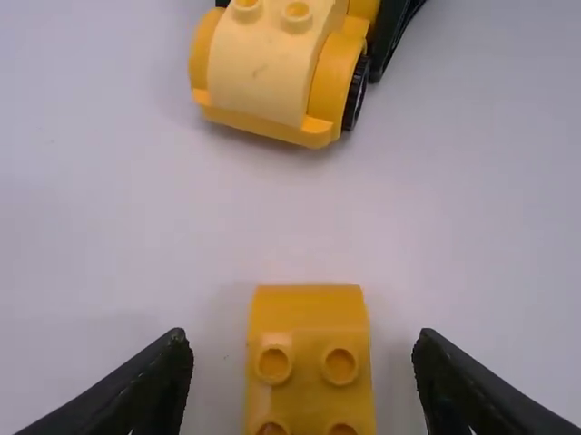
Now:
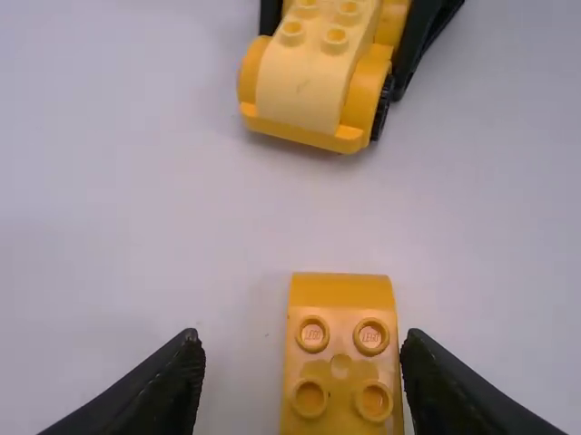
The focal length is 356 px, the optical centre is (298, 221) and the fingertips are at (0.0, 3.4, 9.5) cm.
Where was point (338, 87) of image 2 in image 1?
[301, 72]
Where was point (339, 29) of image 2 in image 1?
[300, 2]
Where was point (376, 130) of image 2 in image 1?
[348, 121]
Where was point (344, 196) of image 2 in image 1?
[313, 194]
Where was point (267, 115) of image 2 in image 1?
[222, 104]
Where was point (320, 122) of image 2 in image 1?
[283, 112]
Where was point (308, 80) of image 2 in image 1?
[266, 64]
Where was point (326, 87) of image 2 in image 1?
[287, 72]
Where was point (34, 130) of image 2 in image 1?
out of view
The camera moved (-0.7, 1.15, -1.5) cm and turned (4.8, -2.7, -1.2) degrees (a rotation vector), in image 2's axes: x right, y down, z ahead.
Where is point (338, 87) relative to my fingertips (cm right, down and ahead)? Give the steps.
In image 1: (301, 72)
Lens distortion: small
With the camera's turn undone = (301, 72) rotated by (-4.8, 2.7, 1.2) degrees = (320, 106)
Disparity in y = 106 − 87 = 19 px
Pixels from centre = 106 − 221 = -115 px
Depth = (focal length × move down − pixels from centre × move ahead) ÷ disparity = (356 × 1.15 − (-115) × (-1.5)) ÷ 19 = (409.4 − 172.5) ÷ 19 = 236.9 ÷ 19 = 12.5 cm
Right of the camera = (x − centre x) × depth ÷ focal length = (338 − 298) × 12.5 ÷ 356 = 1.4 cm
Down from the camera = (y − centre y) × depth ÷ focal length = (87 − 221) × 12.5 ÷ 356 = -4.7 cm
From the fingertips = (right, down, depth) − fingertips = (1.4, -4.7, 12.5) − (0.0, 3.4, 9.5) = (1.4, -8.1, 3.0) cm
Is that point where the fingertips would close? no
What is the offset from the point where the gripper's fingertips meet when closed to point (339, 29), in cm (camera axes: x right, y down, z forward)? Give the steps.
In image 1: (300, 2)
Lens distortion: small
With the camera's turn undone = (300, 2) rotated by (-4.8, 2.7, 1.2) degrees = (320, 41)
Disparity in x = 320 − 339 = -19 px
Pixels from centre = 320 − 298 = 22 px
Depth = (focal length × move right − pixels from centre × move ahead) ÷ disparity = (356 × (-0.7) − 22 × (-1.5)) ÷ (-19) = (-249.2 − (-33)) ÷ (-19) = -216.2 ÷ (-19) = 11.4 cm
Right of the camera = (x − centre x) × depth ÷ focal length = (339 − 298) × 11.4 ÷ 356 = 1.3 cm
Down from the camera = (y − centre y) × depth ÷ focal length = (29 − 221) × 11.4 ÷ 356 = -6.1 cm
From the fingertips = (right, down, depth) − fingertips = (1.3, -6.1, 11.4) − (0.0, 3.4, 9.5) = (1.3, -9.5, 1.9) cm
Is that point where the fingertips would close? no
